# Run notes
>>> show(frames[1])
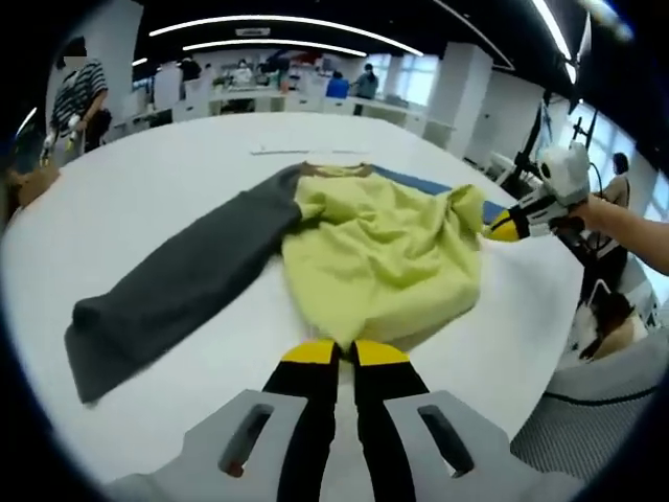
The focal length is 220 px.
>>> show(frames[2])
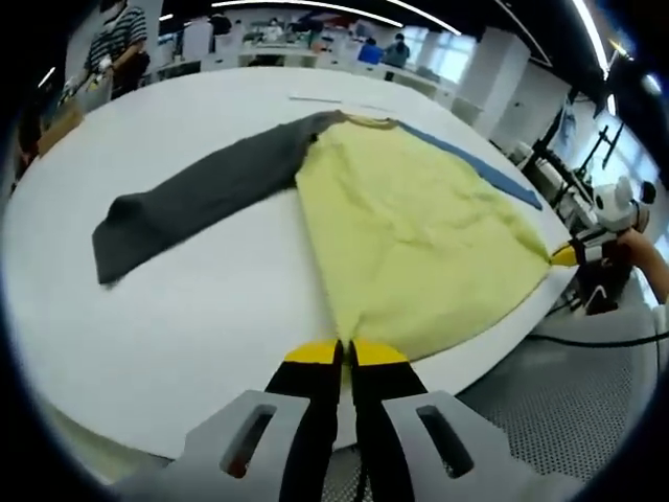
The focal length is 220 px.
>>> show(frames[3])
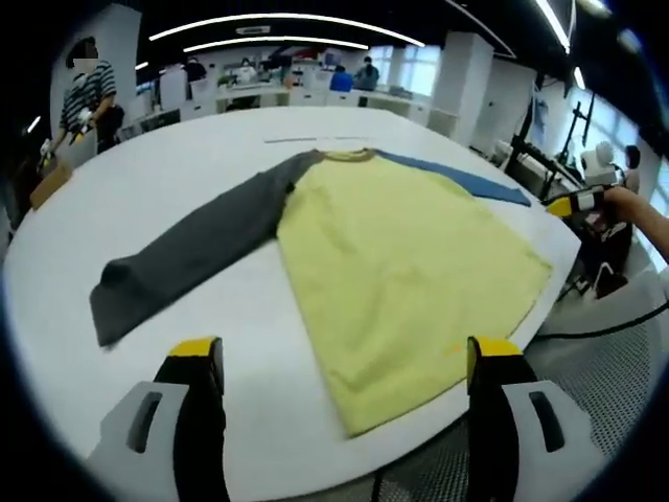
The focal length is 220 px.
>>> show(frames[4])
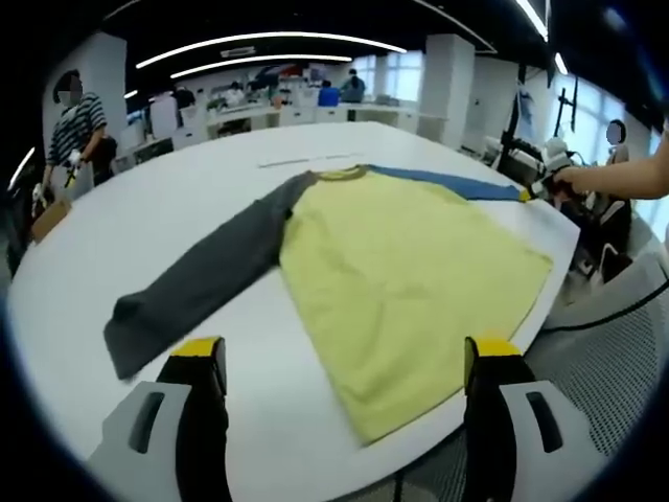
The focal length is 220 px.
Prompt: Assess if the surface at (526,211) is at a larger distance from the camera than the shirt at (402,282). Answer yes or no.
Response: Yes

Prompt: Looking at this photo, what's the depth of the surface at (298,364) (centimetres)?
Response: 15.4

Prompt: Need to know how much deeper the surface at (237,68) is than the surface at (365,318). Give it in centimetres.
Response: 370.2

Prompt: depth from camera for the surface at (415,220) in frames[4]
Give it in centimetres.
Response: 31.8

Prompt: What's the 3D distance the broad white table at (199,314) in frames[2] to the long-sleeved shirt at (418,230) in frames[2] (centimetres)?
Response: 20.2

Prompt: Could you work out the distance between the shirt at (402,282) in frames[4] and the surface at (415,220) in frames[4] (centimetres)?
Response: 13.0

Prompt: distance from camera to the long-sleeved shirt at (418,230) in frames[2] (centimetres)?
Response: 20.7

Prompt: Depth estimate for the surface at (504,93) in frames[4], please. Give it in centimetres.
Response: 267.1

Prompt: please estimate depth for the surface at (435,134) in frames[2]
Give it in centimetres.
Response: 46.7

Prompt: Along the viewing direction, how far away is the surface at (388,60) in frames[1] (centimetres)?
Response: 413.2

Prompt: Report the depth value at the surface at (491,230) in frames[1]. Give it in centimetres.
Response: 27.3

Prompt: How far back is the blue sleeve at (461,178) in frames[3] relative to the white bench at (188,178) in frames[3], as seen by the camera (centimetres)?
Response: 12.6

